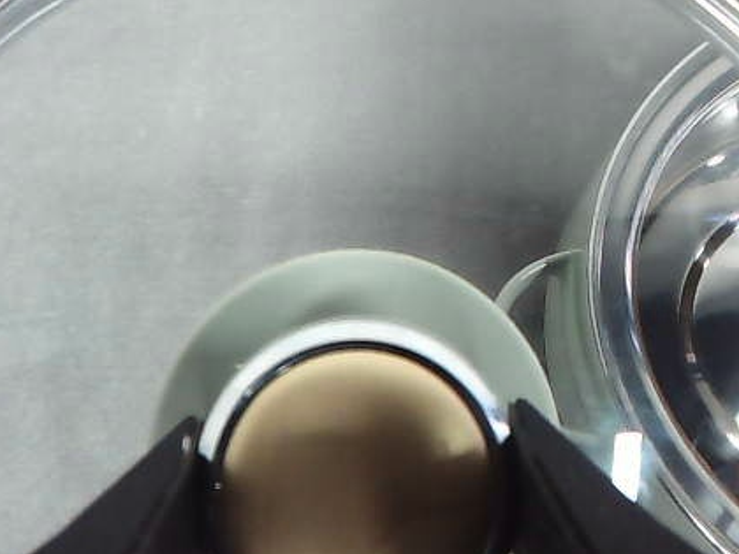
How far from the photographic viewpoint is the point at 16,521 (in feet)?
1.439

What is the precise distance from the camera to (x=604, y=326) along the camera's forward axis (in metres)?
0.287

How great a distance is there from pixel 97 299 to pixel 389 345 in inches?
15.12

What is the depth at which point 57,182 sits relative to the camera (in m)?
0.488

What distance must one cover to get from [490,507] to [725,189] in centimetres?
30.8

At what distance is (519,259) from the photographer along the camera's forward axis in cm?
43.6

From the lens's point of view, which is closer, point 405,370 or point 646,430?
point 405,370

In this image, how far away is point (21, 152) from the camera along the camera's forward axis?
49.7 centimetres

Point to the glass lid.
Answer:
[226,116]

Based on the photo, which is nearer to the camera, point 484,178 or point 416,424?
point 416,424

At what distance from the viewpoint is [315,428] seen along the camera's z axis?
0.112 metres

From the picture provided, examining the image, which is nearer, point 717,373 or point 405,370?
point 405,370

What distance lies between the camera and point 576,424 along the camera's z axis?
0.293 metres

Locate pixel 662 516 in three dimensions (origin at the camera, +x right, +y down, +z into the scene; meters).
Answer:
(0.098, 0.080, 0.272)

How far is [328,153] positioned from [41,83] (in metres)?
0.196

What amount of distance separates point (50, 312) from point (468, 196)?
0.251 metres

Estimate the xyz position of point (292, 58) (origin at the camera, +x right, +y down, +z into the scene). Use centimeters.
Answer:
(-4.7, -13.5, 48.8)

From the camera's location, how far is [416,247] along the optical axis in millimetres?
446
